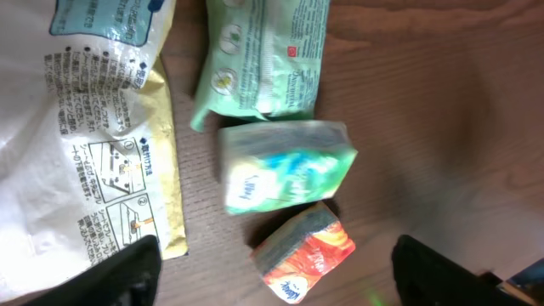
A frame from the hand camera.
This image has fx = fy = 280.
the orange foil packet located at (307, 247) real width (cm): 4.6
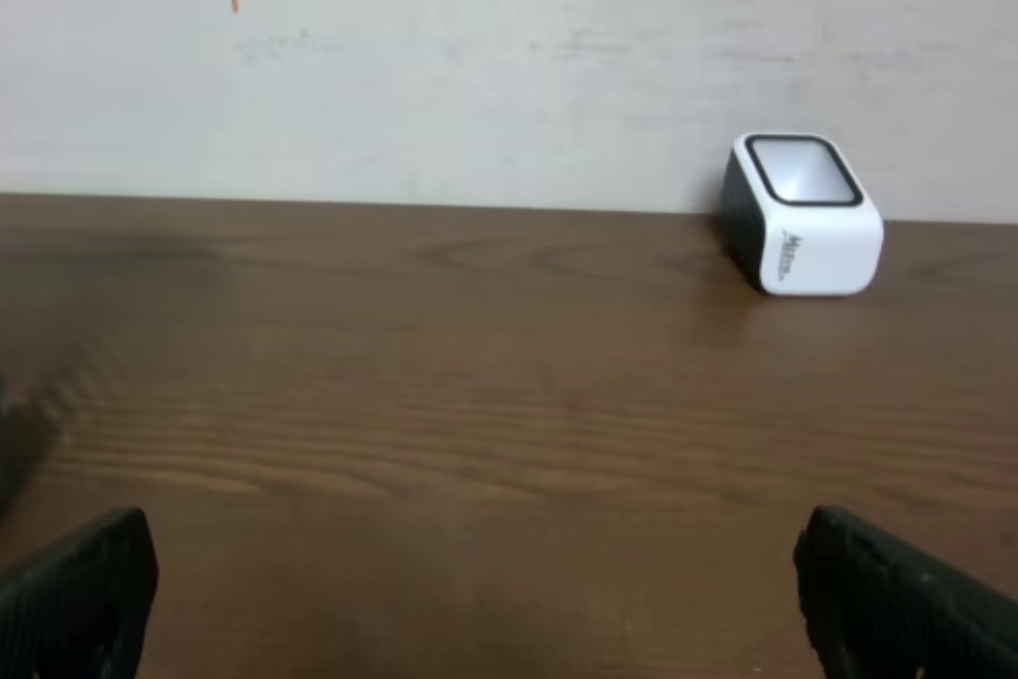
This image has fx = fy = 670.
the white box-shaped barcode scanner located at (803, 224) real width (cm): 11.6
